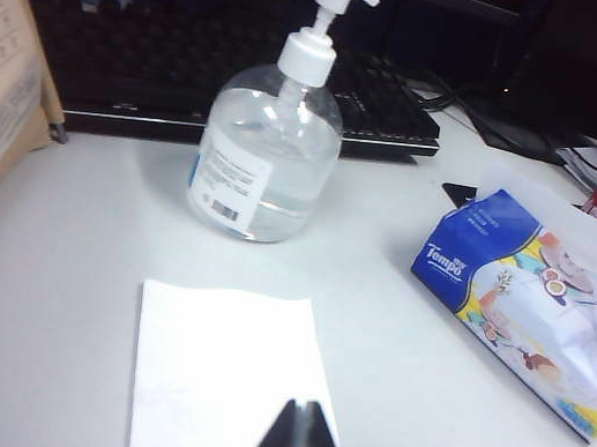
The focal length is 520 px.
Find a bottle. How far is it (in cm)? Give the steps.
Pixel: (265, 158)
Edge pixels: (223, 87), (342, 125)
Size in pixels = sqrt((342 - 223)**2 + (125 - 87)**2) = 125 px
True size ~ 7.6 cm
Distance from the camera = focal length * true size / size in pixels = 520 * 7.6 / 125 = 31.6 cm
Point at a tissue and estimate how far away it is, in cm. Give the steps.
Pixel: (223, 373)
Edge pixels: (134, 377), (327, 391)
Size in pixels = sqrt((327 - 134)**2 + (391 - 377)**2) = 194 px
True size ~ 9.5 cm
Distance from the camera = focal length * true size / size in pixels = 520 * 9.5 / 194 = 25.5 cm
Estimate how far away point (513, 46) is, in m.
0.684
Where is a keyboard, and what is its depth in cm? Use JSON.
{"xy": [207, 60], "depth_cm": 43.0}
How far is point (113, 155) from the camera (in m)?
0.354
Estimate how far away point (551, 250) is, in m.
0.340
